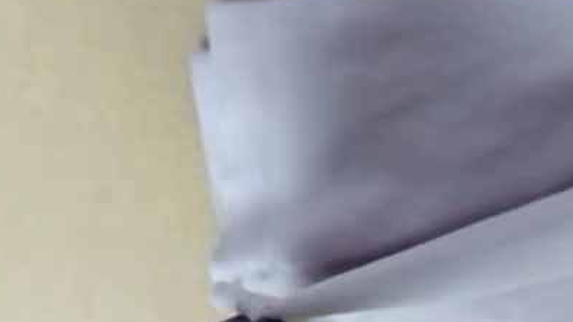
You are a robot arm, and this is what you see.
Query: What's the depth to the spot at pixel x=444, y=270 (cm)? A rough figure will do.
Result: 21
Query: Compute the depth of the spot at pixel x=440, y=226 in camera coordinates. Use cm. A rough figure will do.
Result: 21
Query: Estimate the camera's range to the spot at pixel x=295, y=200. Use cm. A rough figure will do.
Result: 21
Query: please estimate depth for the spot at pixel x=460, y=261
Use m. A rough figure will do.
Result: 0.21
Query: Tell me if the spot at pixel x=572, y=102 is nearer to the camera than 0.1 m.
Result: no
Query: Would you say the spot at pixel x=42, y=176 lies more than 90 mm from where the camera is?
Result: yes
